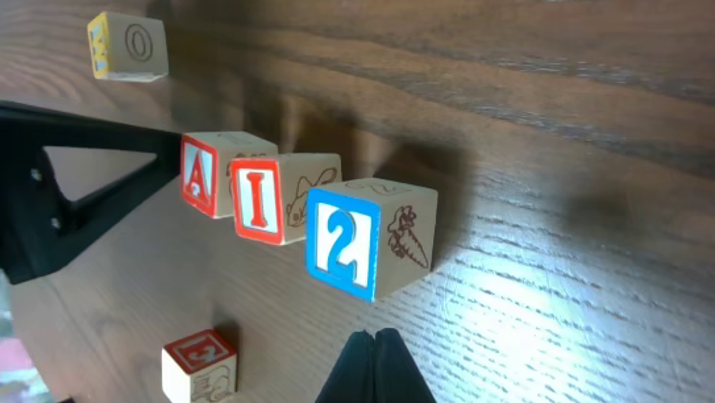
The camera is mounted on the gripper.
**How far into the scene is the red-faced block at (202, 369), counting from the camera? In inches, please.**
8.9 inches, roughly.

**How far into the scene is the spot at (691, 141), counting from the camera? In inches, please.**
3.6 inches, roughly.

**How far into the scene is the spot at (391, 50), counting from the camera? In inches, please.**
5.6 inches, roughly.

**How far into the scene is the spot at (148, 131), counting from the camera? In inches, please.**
7.7 inches, roughly.

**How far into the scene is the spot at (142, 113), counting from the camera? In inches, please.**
10.9 inches, roughly.

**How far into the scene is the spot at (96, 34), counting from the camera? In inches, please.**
9.1 inches, roughly.

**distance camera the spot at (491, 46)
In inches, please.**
About 4.7 inches from the camera.

